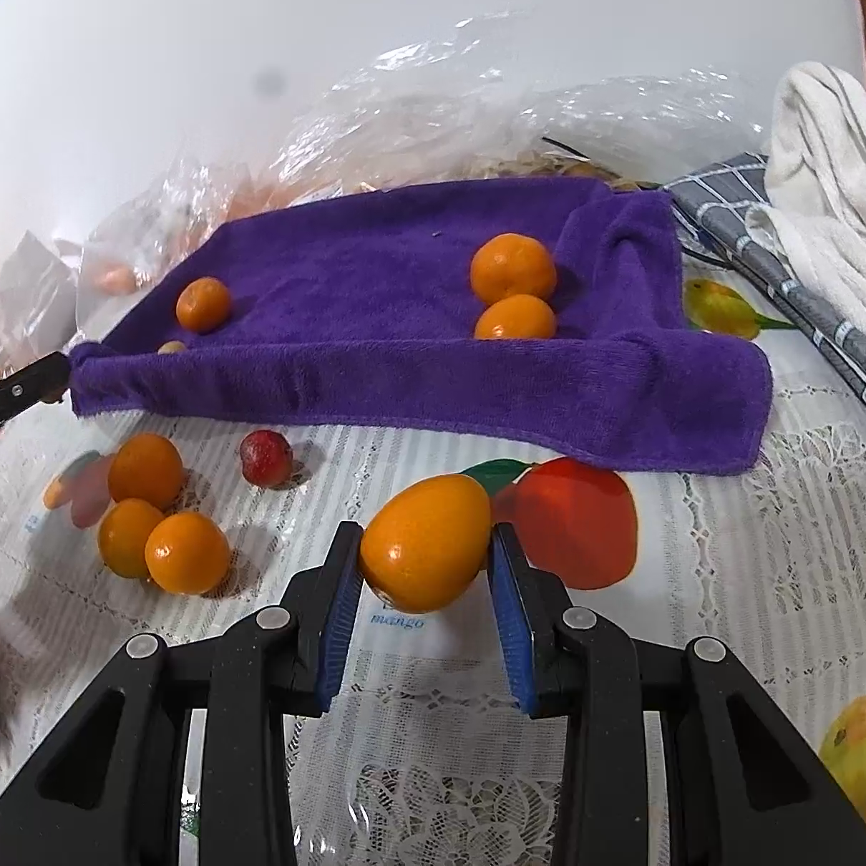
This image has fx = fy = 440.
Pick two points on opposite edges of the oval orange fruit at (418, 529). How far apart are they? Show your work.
Physical size ≈ 3.0 cm
Edges: (389, 500), (471, 582)
Size in pixels = √((471 - 389)² + (582 - 500)²) = 116 px
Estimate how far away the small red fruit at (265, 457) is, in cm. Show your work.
Physical size ≈ 2.5 cm
Edges: (255, 431), (278, 489)
Size in pixels = √((278 - 255)² + (489 - 431)²) = 62 px
Distance from the camera = focal length · physical size / size in pixels = 440 · 2.5 / 62 = 17.7 cm
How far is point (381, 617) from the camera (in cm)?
13.1
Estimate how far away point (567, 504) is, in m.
0.14
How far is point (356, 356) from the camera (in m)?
0.17
